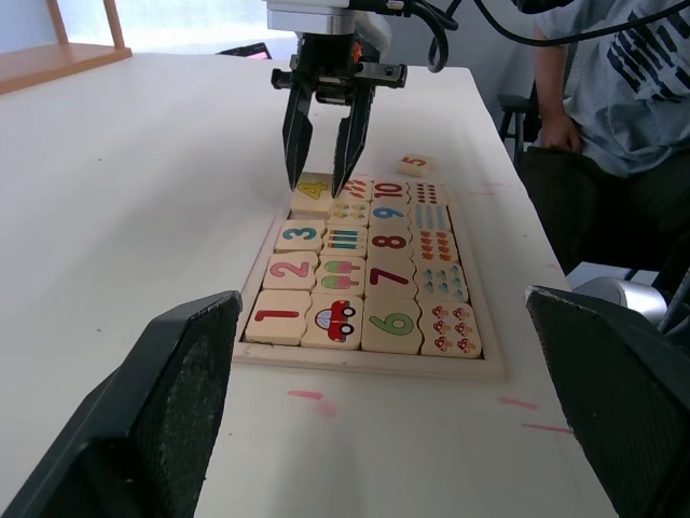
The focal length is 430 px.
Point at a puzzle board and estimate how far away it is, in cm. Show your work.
Pixel: (362, 283)
Edge pixels: (253, 266), (480, 284)
Apparent span = sqrt((480 - 253)**2 + (284 - 266)**2) = 228 px
Real span ~ 13.0 cm
Depth = focal length * real span / apparent span = 430 * 13.0 / 228 = 24.5 cm
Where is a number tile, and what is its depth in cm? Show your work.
Pixel: (334, 317)
Edge pixels: (307, 320), (362, 324)
Apparent span = sqrt((362 - 307)**2 + (324 - 320)**2) = 55 px
Real span ~ 2.7 cm
Depth = focal length * real span / apparent span = 430 * 2.7 / 55 = 21.1 cm
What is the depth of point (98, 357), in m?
0.189
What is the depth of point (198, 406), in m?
0.075
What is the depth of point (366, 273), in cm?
24.2
